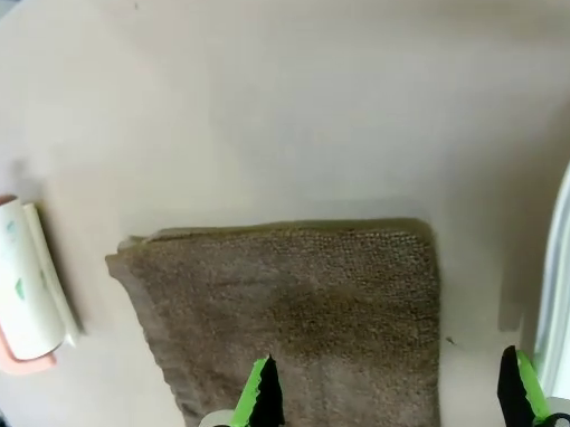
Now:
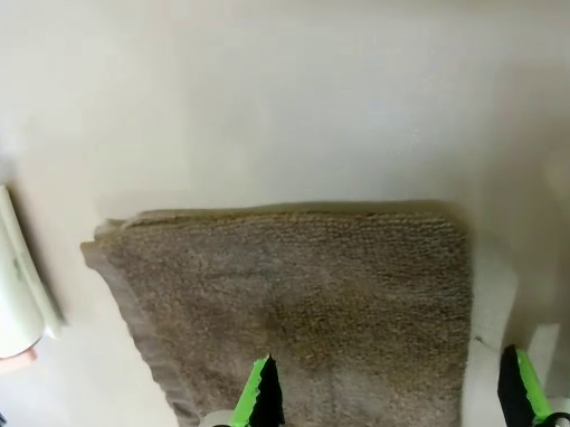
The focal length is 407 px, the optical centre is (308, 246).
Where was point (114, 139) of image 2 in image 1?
[138, 166]
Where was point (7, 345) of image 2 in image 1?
[29, 349]
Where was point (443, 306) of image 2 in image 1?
[412, 307]
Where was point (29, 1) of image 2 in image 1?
[61, 40]
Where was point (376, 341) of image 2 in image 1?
[358, 340]
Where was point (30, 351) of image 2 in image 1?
[50, 355]
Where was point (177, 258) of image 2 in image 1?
[190, 269]
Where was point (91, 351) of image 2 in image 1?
[107, 358]
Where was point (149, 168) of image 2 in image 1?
[167, 191]
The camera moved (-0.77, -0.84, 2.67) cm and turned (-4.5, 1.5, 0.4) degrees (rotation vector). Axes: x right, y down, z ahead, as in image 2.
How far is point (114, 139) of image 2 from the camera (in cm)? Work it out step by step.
Same point in image 1: (138, 166)
Lens distortion: too large to triangulate
Depth by eye: about 15.4 cm
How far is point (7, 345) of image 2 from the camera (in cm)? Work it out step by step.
Same point in image 1: (29, 349)
Lens distortion: too large to triangulate
Depth by eye: about 19.2 cm
